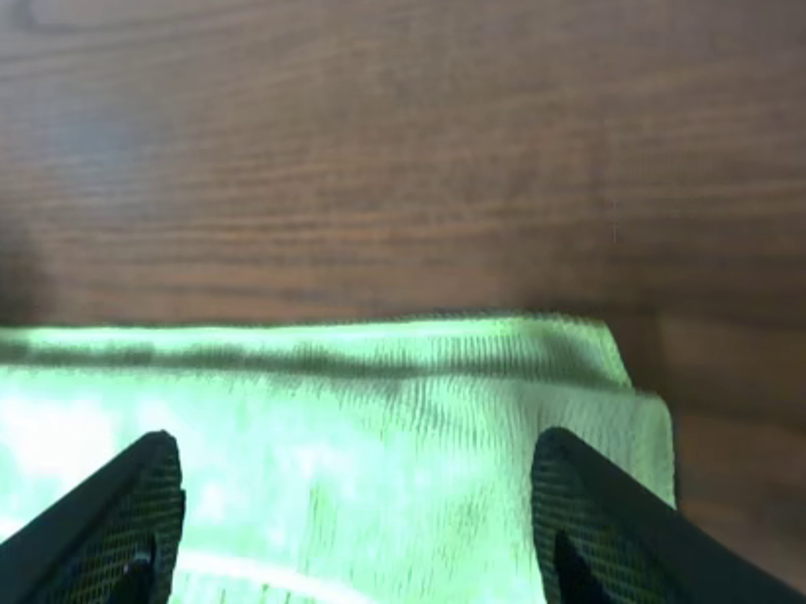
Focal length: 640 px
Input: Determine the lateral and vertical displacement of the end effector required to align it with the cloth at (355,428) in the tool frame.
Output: Move 2 mm right and 48 mm down.
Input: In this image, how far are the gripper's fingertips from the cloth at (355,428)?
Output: My estimate: 84 mm.
